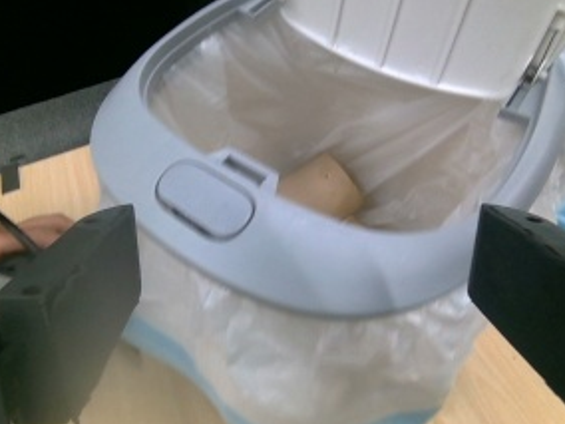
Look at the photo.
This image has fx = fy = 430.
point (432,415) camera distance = 17 centimeters
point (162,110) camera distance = 23 centimeters
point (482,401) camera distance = 35 centimeters
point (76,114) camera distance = 152 centimeters
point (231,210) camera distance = 15 centimeters
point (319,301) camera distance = 14 centimeters
